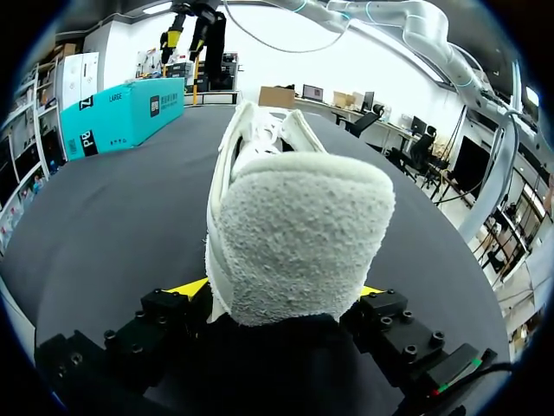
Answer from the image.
How far back from the lens is point (302,123)? Round it.
12 cm

What distance is point (211,258) from the camera at? Round it.
8 cm

From the camera, how far is point (424,288)? Round it.
14 cm

